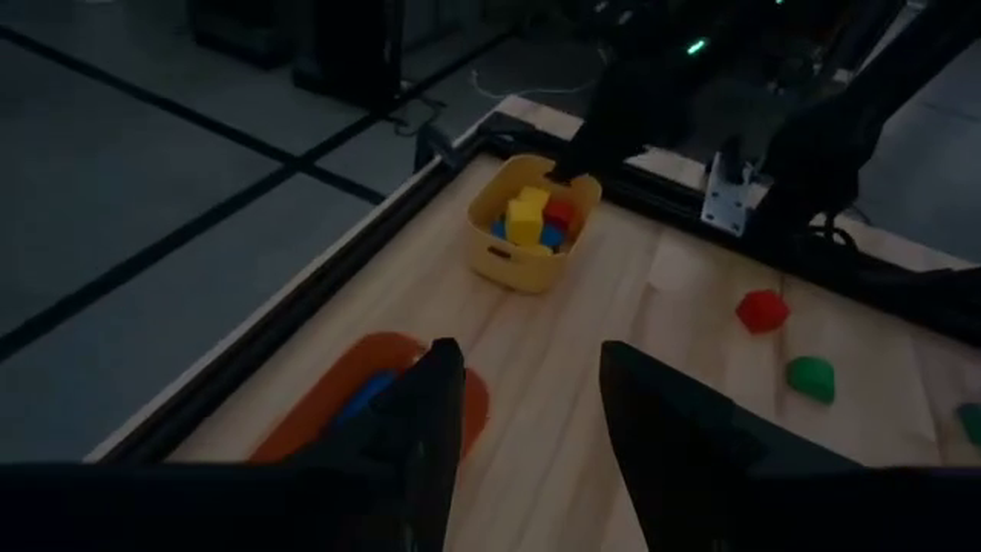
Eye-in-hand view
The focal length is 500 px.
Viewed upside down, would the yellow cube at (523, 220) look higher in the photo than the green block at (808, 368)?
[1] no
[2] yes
1
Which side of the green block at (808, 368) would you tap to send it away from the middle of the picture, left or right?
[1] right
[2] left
2
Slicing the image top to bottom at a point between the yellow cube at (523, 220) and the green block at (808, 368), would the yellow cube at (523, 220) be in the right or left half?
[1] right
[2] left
2
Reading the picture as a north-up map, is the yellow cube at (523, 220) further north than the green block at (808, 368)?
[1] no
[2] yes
2
